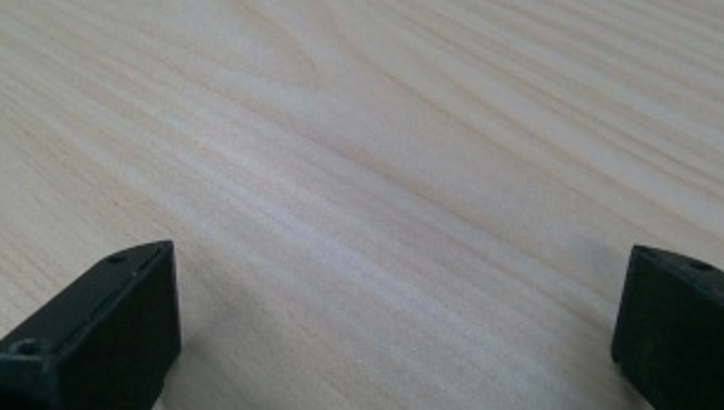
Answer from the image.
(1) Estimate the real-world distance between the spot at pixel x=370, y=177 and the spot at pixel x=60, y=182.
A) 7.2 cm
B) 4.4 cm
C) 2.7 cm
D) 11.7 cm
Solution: A
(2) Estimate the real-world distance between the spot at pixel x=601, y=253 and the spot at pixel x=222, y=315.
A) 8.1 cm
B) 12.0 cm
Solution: A
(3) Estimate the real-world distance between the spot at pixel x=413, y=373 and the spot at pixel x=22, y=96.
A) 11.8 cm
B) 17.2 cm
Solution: A
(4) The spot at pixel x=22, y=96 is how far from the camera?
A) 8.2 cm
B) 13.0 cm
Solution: B
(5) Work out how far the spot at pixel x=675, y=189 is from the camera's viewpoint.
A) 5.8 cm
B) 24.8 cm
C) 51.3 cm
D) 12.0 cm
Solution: D
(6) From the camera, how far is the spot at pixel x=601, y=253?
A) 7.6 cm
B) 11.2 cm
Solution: B
